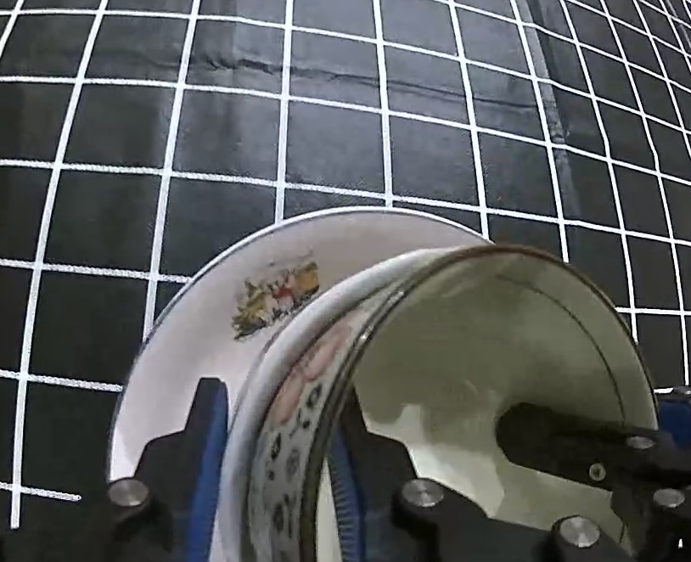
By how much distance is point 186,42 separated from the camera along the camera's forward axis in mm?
237

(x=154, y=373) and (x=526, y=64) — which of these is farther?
(x=526, y=64)

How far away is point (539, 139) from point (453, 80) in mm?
61

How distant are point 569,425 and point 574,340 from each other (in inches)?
0.86

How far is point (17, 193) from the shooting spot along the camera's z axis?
19.6 cm

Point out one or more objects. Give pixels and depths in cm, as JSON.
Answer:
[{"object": "white picture plate", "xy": [179, 367], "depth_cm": 15.2}, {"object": "black grid cloth", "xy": [350, 70], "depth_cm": 25.8}]

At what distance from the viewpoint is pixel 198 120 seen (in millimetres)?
228

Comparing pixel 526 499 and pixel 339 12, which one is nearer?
pixel 526 499

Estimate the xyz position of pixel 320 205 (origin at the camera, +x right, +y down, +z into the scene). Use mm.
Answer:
(-11, -34, 233)

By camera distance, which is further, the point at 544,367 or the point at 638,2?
the point at 638,2

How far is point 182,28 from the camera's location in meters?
0.238

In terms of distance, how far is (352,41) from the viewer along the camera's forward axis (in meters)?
0.263

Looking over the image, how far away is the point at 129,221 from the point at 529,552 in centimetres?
19.6

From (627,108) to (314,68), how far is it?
0.228m

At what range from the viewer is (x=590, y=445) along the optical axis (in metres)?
0.111

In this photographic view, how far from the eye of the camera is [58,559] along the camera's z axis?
0.192 ft

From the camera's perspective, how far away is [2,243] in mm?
189

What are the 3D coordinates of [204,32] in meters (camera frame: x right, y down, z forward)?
(-0.071, -0.129, 0.240)
